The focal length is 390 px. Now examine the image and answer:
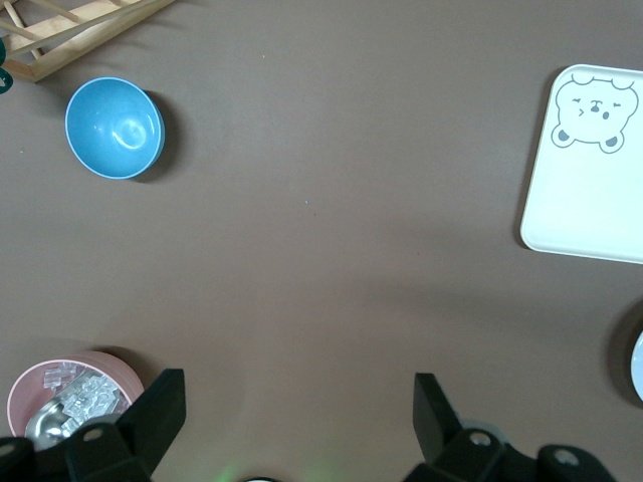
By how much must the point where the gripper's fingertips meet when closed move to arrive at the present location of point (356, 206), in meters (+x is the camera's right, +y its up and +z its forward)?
(0.058, 0.122, 0.427)

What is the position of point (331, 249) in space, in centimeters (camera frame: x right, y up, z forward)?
(1.0, -0.6, 60.6)

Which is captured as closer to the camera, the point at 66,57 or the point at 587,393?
the point at 66,57

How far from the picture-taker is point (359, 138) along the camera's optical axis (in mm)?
572

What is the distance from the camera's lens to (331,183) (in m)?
0.586

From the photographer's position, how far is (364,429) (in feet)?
2.175

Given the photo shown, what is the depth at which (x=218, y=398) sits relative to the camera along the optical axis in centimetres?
66.1

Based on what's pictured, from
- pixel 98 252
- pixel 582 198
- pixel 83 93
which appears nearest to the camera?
pixel 83 93

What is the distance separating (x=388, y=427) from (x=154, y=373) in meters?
0.408

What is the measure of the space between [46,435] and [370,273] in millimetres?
552

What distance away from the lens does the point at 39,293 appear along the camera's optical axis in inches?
25.04

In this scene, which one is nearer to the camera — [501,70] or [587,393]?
[501,70]

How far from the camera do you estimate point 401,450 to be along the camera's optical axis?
0.668m

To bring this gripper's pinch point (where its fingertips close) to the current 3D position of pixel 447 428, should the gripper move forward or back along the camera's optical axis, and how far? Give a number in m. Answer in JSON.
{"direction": "back", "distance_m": 0.049}

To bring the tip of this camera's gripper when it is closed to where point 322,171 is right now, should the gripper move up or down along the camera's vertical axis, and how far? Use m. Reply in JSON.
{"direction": "up", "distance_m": 0.173}

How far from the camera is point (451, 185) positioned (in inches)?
22.87

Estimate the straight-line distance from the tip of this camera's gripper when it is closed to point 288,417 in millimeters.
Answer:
553

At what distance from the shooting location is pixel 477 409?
0.649 metres

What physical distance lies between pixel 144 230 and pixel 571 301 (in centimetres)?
68.2

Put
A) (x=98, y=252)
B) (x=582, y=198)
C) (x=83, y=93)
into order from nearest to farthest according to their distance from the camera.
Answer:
1. (x=83, y=93)
2. (x=582, y=198)
3. (x=98, y=252)

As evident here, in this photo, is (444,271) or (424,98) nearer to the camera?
(424,98)

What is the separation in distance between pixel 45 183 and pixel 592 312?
88.2 centimetres

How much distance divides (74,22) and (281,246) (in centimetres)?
40.0

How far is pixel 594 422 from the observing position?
64.7 cm

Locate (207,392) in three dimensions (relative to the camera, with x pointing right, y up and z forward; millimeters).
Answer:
(-199, -250, 660)

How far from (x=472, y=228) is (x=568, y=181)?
0.153 m

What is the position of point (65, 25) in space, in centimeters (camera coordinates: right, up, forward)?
(-33.2, 28.2, 49.6)
